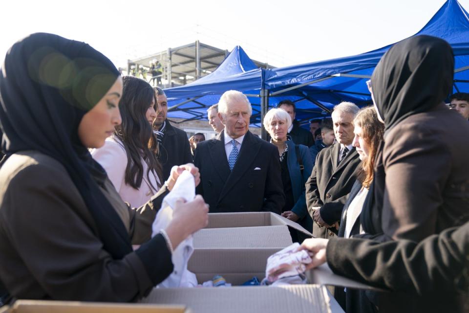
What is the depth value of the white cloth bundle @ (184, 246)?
6.9 feet
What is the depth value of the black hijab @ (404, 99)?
6.8 feet
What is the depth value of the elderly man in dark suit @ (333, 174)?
11.9 feet
